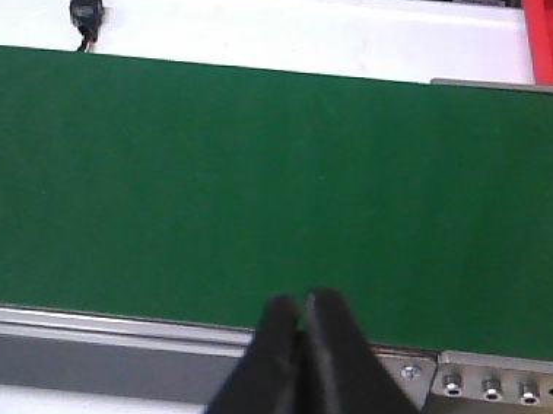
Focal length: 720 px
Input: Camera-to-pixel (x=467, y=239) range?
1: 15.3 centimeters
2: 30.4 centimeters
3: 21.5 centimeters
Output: 2
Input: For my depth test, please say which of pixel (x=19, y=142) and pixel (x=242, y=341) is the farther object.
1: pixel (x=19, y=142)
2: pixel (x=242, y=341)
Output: 1
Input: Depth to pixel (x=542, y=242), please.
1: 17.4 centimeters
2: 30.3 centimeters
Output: 2
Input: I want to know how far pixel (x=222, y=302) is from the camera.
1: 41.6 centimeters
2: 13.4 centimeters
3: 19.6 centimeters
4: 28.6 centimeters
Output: 4
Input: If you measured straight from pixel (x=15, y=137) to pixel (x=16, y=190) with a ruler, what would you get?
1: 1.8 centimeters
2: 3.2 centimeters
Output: 2
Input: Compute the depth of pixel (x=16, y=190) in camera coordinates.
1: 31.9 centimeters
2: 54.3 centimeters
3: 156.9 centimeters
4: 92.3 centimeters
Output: 1
